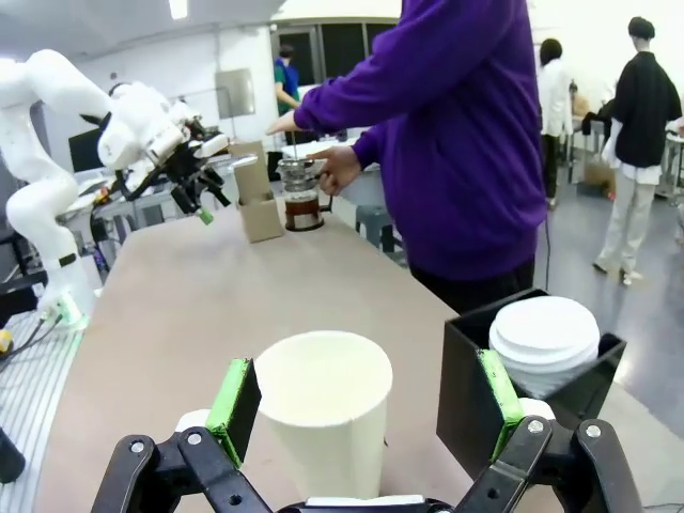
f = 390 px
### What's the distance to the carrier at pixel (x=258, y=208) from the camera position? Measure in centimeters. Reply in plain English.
The depth of the carrier at pixel (x=258, y=208) is 88.3 centimeters.

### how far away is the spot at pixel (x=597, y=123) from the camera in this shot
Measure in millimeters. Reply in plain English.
The z-distance from the camera to the spot at pixel (x=597, y=123) is 3563 millimeters.

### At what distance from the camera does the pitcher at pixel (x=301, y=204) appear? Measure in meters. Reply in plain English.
The range from the camera to the pitcher at pixel (x=301, y=204) is 0.922 meters.

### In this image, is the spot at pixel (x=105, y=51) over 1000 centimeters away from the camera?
No.

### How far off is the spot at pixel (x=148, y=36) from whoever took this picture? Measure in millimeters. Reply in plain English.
The spot at pixel (x=148, y=36) has a depth from the camera of 5038 millimeters.

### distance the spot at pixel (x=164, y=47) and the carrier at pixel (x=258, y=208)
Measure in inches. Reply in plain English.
The actual distance between the spot at pixel (x=164, y=47) and the carrier at pixel (x=258, y=208) is close to 244.5 inches.

